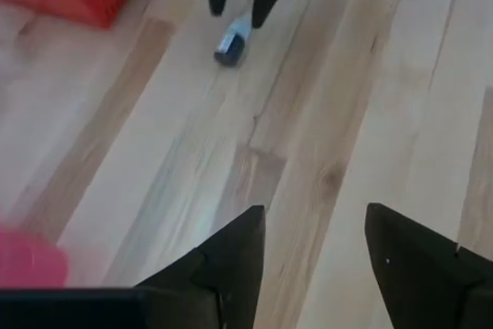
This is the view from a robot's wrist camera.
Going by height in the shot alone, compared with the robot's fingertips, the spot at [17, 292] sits lower.
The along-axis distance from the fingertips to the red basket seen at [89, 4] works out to 189 millimeters.
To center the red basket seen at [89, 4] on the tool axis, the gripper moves 166 millimeters left and 80 millimeters up.
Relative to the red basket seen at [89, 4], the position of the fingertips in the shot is lower.
